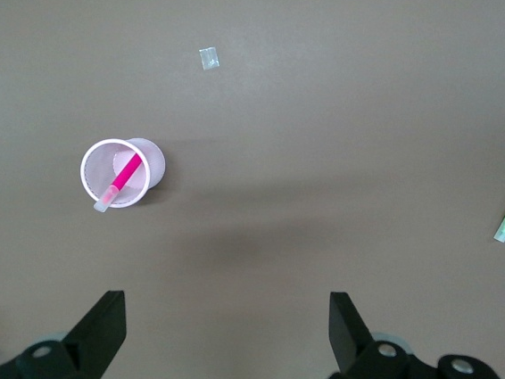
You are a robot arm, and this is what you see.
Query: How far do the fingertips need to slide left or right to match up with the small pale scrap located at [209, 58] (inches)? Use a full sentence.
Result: The arm's lateral step to align the jaws with the small pale scrap located at [209, 58] is 2 in to the left.
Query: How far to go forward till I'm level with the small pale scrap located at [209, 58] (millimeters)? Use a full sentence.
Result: The along-axis distance from the fingertips to the small pale scrap located at [209, 58] works out to 371 mm.
